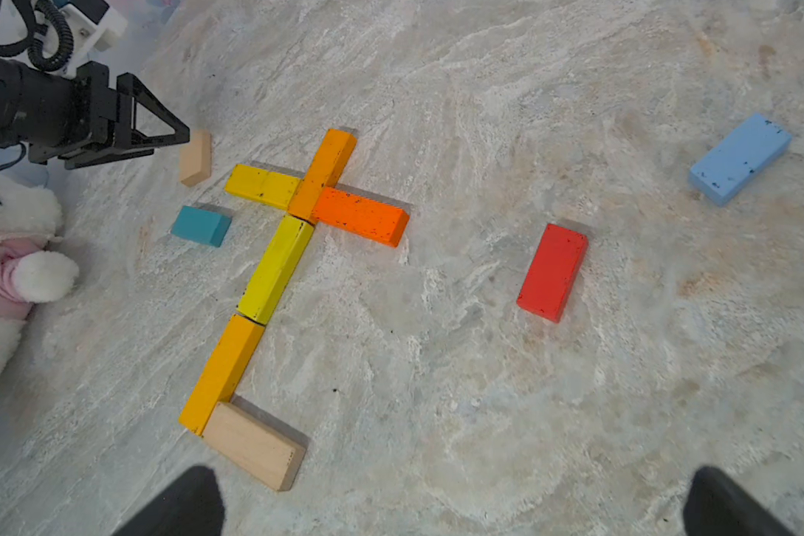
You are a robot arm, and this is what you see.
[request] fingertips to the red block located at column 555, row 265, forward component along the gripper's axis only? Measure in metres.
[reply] I'd say 0.234 metres.
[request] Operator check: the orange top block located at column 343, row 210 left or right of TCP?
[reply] Left, as far as I can tell.
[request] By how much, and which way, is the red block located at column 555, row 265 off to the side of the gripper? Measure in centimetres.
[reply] Approximately 6.6 centimetres to the right.
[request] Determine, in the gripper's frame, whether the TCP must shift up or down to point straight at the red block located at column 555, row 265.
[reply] To aim directly at the red block located at column 555, row 265, the end effector must shift, in its own frame, down.
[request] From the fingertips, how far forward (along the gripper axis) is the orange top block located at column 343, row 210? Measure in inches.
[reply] 12.8 inches in the pointing direction.
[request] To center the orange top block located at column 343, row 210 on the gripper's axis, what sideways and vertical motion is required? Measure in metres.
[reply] The gripper should go 0.103 metres to the left and 0.105 metres down.
